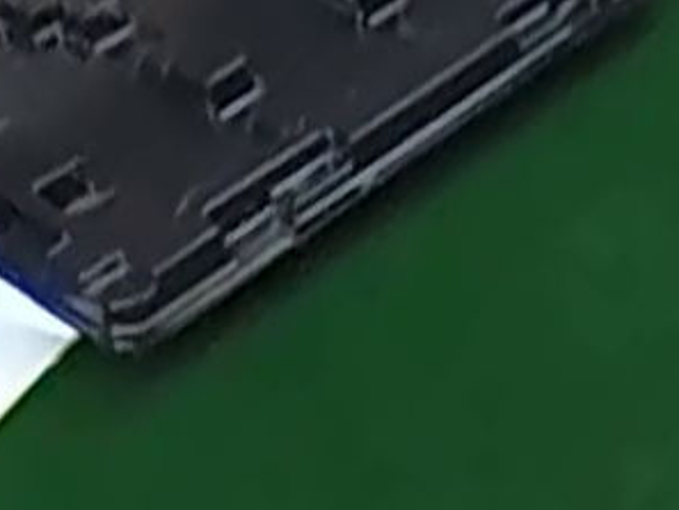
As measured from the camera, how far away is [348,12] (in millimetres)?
475

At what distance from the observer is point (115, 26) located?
472 mm

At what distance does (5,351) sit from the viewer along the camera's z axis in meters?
0.397

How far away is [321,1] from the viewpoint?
48.1 centimetres

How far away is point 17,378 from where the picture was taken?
390 millimetres

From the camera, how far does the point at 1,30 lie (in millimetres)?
487

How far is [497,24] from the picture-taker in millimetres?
458

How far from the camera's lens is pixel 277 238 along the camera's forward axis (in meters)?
0.410

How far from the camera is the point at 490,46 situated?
18.09 inches
